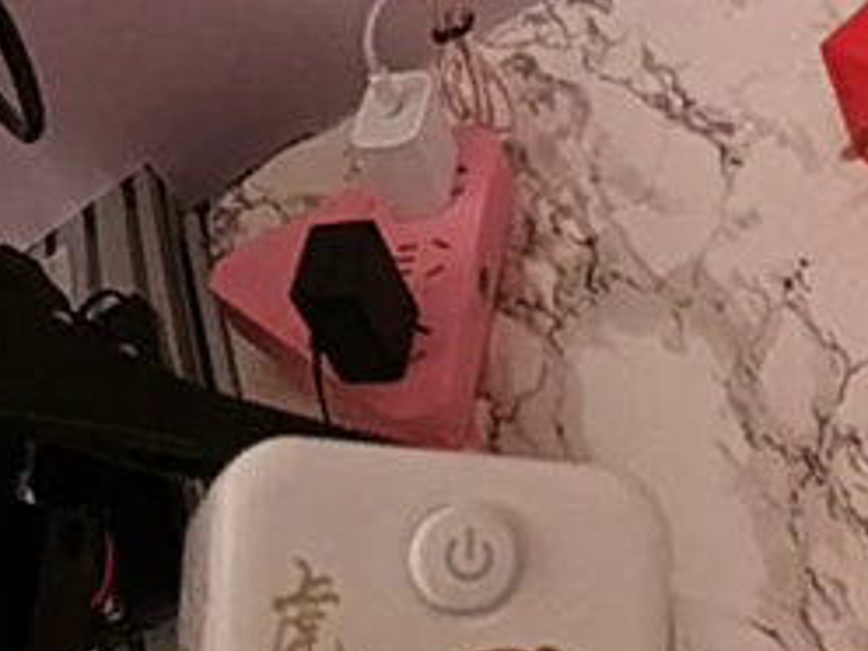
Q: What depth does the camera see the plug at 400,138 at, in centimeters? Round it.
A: 45 cm
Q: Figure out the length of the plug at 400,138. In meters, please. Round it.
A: 0.06 m
